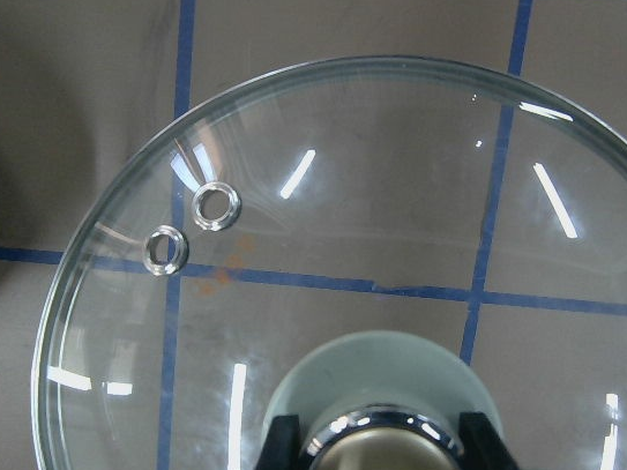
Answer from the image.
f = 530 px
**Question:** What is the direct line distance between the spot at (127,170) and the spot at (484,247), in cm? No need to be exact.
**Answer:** About 29cm.

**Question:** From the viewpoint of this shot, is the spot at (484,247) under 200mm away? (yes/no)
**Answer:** No.

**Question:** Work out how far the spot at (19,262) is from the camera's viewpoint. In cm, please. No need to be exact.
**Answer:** Roughly 40cm from the viewpoint.

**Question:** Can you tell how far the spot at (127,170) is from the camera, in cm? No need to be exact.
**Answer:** The camera is 19cm from the spot at (127,170).

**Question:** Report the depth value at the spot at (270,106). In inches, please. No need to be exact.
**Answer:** Its depth is about 9in.

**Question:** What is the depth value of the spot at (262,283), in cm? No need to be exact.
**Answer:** The camera is 39cm from the spot at (262,283).

